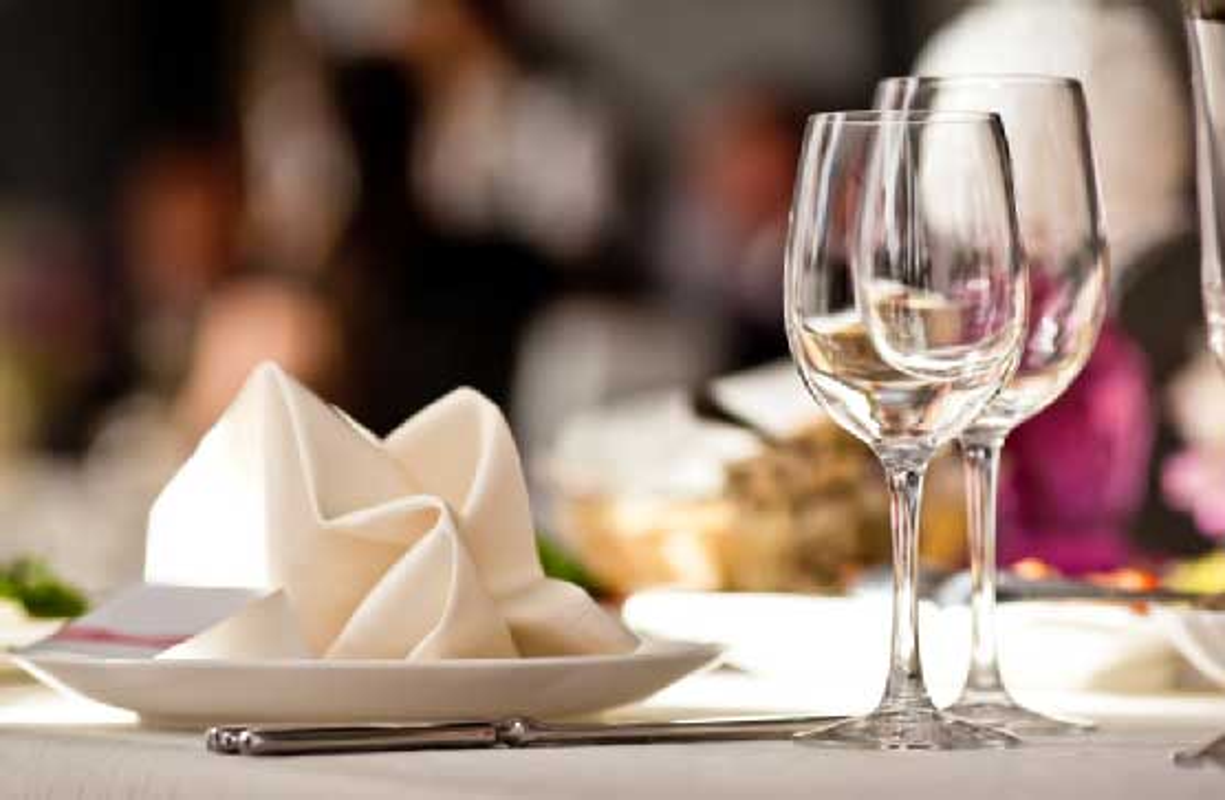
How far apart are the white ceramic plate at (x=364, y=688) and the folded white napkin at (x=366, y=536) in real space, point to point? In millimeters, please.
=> 92 millimeters
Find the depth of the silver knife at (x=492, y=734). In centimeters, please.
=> 120.2 centimeters
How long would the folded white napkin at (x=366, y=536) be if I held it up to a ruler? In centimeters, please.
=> 16.5 centimeters
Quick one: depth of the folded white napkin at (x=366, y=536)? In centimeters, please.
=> 132.4 centimeters
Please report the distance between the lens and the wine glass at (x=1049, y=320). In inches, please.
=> 54.1 inches
